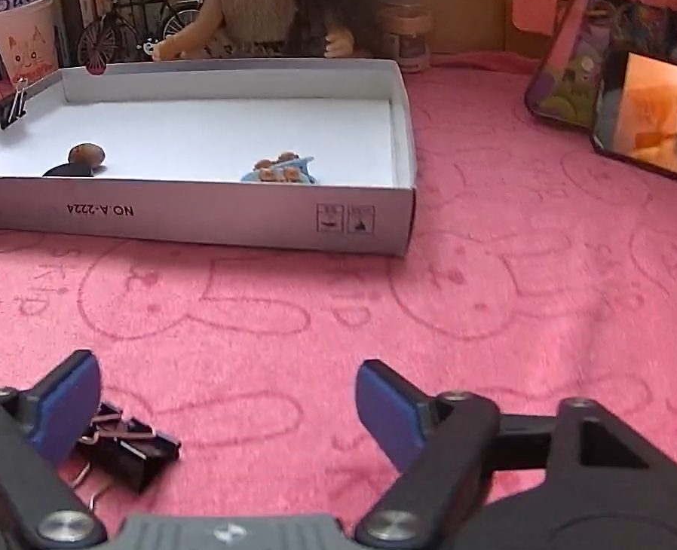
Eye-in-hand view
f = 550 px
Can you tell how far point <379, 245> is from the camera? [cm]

26.3 cm.

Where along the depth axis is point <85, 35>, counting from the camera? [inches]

21.8 in.

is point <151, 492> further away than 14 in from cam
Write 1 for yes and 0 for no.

0

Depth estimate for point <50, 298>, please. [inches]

9.1 in.

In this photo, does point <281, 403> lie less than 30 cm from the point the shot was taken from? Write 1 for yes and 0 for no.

1

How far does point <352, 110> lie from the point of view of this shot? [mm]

423 mm.

